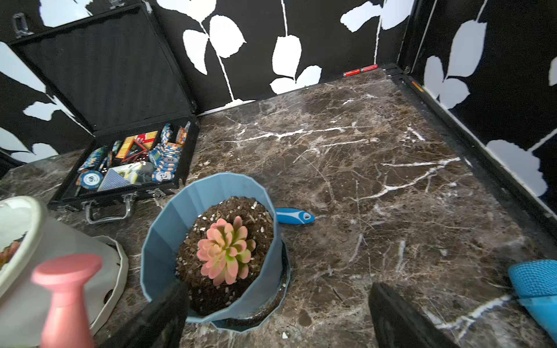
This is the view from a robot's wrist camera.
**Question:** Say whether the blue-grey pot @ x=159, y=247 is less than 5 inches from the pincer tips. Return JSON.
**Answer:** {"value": false}

